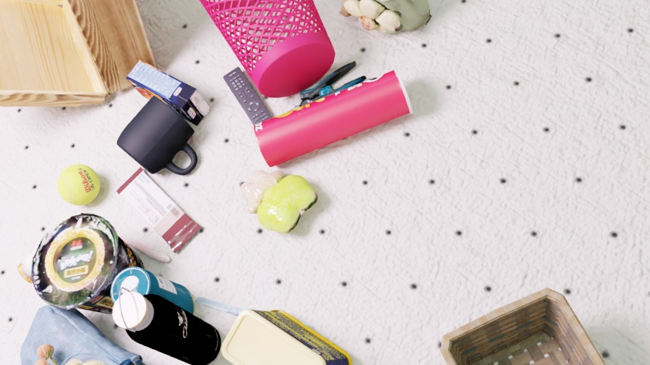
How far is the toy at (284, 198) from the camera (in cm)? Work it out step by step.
Edges: (252, 174), (299, 221)
Physical size across the view ≈ 9.6 cm
Size in the image = sqrt((299 - 252)^2 + (221 - 174)^2) = 66 px
Focal length ≈ 690 px
Distance from the camera = focal length * physical size / size in the image = 690 * 9.6 / 66 = 100.4 cm
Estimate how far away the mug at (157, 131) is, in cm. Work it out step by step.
Edges: (134, 116), (194, 169)
Physical size across the view ≈ 12.3 cm
Size in the image = sqrt((194 - 134)^2 + (169 - 116)^2) = 80 px
Distance from the camera = focal length * physical size / size in the image = 690 * 12.3 / 80 = 106.1 cm
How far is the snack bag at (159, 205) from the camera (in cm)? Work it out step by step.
Edges: (127, 179), (189, 241)
Physical size across the view ≈ 13.4 cm
Size in the image = sqrt((189 - 127)^2 + (241 - 179)^2) = 88 px
Distance from the camera = focal length * physical size / size in the image = 690 * 13.4 / 88 = 105.1 cm
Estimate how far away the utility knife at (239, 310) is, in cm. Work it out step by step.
Edges: (197, 303), (298, 320)
Physical size across the view ≈ 14.1 cm
Size in the image = sqrt((298 - 197)^2 + (320 - 303)^2) = 102 px
Distance from the camera = focal length * physical size / size in the image = 690 * 14.1 / 102 = 95.4 cm
